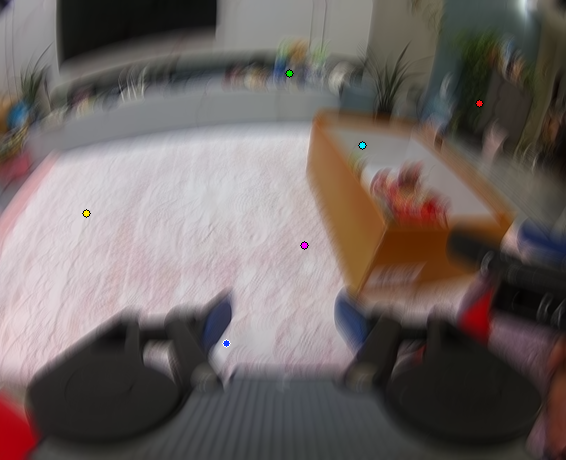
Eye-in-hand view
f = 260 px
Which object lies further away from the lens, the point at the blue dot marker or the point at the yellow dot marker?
the point at the yellow dot marker

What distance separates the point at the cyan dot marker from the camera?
0.469 metres

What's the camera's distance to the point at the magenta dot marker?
0.348 metres

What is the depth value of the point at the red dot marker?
1.812 metres

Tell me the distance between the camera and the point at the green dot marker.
1.648 metres

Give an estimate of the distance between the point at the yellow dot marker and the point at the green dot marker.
1.761 metres

